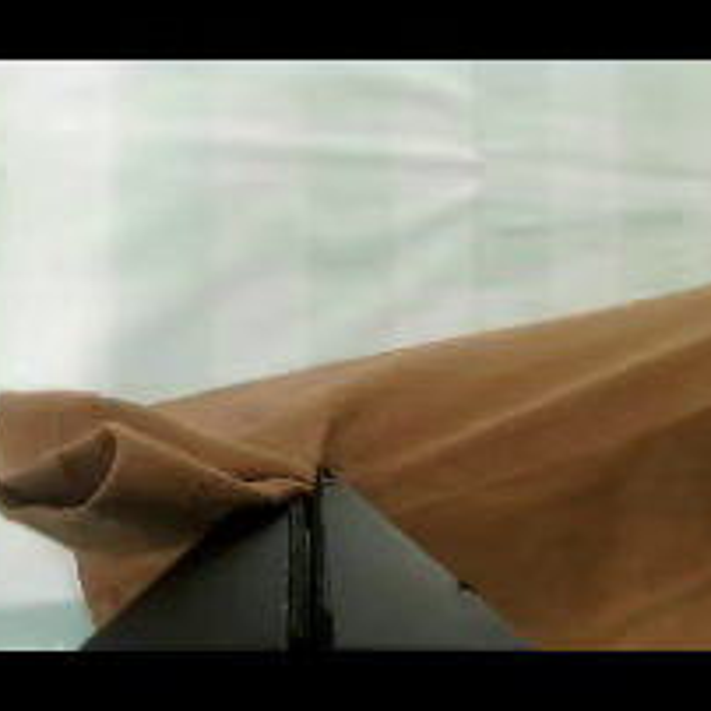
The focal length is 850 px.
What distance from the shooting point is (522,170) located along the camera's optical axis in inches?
15.18

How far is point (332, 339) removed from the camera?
347 millimetres

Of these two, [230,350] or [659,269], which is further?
[659,269]

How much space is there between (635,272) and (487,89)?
110 mm

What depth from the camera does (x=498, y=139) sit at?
38.2 centimetres

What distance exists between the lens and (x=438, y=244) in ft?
1.207

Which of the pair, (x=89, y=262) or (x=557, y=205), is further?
(x=557, y=205)

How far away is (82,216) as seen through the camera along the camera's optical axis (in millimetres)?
315

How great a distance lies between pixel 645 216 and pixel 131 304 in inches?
9.61

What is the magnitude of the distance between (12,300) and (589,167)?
26.1cm

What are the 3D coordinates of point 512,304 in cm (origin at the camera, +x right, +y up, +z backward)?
(6.9, 2.3, -37.9)

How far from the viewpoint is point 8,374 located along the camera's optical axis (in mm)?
301

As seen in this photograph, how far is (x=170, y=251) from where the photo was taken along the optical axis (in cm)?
32.6

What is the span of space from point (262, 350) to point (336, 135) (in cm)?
9.6

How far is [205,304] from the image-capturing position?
12.97 inches

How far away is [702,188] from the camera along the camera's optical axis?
0.421 meters

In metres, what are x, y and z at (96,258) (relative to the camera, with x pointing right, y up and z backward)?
(-0.098, 0.037, -0.316)

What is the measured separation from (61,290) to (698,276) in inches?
11.62

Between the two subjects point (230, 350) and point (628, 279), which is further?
point (628, 279)

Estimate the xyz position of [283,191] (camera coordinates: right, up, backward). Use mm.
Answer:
(-29, 67, -344)

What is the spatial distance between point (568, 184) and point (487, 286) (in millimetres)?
65
